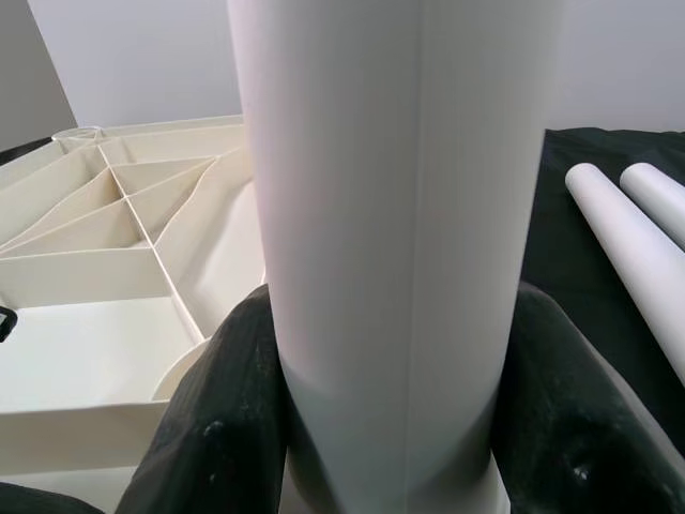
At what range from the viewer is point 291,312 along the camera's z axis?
60 millimetres

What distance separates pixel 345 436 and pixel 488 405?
2.2cm

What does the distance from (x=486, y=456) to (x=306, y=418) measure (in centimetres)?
3.0

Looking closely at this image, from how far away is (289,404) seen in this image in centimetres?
6.7

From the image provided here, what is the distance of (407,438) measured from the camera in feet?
0.200

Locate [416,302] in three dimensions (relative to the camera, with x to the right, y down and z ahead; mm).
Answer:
(9, 6, 54)

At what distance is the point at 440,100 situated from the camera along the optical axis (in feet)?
0.197

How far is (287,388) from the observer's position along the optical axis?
6.6 cm

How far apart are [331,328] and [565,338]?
0.033 metres

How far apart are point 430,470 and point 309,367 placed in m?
0.024

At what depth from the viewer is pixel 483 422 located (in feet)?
0.211

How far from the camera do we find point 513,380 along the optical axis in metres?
0.061

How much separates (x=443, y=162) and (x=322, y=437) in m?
0.044

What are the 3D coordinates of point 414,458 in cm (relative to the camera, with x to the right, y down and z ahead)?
(1.1, 3.0, 6.3)

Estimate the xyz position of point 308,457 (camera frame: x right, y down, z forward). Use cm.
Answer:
(-0.5, 3.2, 6.8)

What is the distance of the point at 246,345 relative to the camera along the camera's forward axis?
61 millimetres

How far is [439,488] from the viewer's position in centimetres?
6.6
